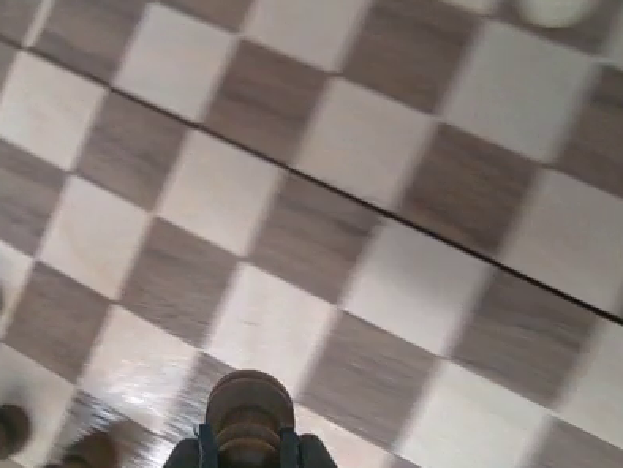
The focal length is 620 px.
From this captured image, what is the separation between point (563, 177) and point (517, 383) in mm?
55

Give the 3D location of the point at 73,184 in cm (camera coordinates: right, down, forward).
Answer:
(-7.4, -1.6, 18.6)

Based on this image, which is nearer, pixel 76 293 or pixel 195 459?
pixel 195 459

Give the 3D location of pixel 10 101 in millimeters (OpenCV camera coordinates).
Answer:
(-97, -43, 190)

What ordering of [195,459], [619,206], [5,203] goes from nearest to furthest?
[195,459] < [619,206] < [5,203]

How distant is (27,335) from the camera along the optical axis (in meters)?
0.187

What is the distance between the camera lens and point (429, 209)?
0.174m

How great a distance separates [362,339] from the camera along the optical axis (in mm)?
175

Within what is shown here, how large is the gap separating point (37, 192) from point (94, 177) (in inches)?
0.80

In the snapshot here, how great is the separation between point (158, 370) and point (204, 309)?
0.024 m

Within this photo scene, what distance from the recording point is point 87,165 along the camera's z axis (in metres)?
0.186

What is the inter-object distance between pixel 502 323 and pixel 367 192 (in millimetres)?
50

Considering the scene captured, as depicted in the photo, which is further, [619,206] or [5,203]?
[5,203]

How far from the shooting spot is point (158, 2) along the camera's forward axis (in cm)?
18.5

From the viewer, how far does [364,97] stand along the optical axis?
0.177m

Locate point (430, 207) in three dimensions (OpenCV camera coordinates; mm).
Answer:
(32, -7, 174)

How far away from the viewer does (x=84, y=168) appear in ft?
0.610

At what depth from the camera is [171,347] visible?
0.595 feet

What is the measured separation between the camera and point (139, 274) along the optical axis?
0.183 meters

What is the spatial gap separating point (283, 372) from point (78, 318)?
6.6 centimetres

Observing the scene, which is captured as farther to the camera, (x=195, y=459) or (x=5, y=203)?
(x=5, y=203)

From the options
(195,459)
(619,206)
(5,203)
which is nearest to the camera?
(195,459)

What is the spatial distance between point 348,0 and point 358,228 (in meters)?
0.064
